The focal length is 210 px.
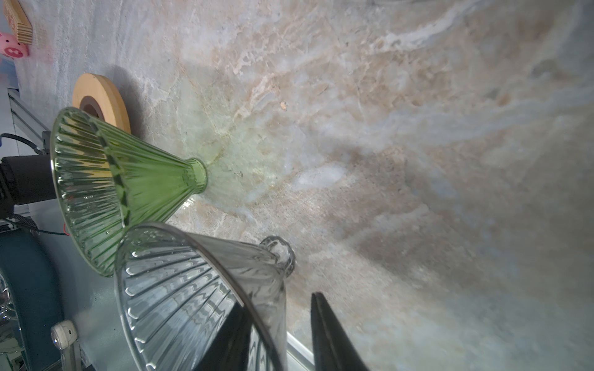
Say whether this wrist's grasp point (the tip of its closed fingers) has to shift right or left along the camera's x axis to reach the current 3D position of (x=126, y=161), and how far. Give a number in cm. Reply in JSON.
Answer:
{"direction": "left", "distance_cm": 8.0}

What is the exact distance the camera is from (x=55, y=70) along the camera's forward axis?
303 mm

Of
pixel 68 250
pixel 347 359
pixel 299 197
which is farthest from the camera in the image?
pixel 68 250

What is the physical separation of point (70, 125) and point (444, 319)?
24.1 centimetres

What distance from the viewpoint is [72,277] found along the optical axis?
1.467 feet

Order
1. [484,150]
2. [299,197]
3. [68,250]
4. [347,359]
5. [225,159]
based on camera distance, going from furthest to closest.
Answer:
[68,250] > [225,159] > [299,197] > [484,150] > [347,359]

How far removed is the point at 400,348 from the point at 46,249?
74.8cm

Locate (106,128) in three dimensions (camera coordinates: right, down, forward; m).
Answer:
(-0.092, -0.028, 0.110)

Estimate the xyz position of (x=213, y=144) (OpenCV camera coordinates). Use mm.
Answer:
(-57, -31, 173)

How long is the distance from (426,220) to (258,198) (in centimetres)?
10.7

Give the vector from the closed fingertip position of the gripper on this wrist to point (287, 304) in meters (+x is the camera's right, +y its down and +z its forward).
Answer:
(0.006, 0.039, 0.071)

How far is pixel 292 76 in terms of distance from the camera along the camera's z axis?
129 millimetres

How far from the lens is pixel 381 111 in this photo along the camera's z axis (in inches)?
4.29

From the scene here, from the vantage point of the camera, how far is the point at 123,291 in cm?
11.7

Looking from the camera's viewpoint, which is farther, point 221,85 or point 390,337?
point 221,85

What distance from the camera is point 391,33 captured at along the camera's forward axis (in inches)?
3.97

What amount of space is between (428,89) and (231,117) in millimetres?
124

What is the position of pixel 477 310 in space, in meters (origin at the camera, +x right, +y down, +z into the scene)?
(0.099, 0.059, 0.104)

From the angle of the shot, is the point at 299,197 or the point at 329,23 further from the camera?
the point at 299,197

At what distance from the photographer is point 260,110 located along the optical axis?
0.476ft

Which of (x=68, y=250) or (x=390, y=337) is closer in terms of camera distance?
(x=390, y=337)

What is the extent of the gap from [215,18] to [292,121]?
0.092 meters

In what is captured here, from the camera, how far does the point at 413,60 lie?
0.323ft

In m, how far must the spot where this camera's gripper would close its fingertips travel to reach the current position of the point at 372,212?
0.070

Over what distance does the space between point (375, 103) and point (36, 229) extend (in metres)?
0.767

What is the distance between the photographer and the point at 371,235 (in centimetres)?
12.3

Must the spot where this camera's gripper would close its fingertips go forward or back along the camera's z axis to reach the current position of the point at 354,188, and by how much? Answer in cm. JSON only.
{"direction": "forward", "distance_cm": 2.9}
